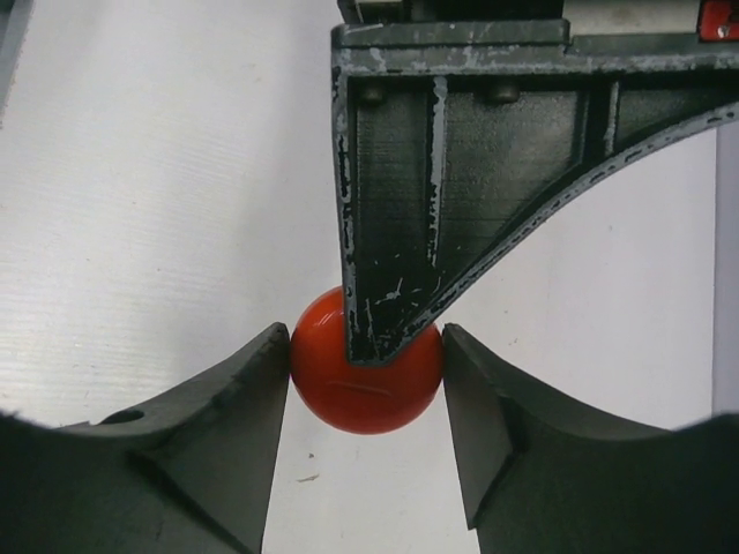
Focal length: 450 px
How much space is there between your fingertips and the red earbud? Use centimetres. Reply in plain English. Straight-line range from the fingertips to the red earbud: 2.2 cm.
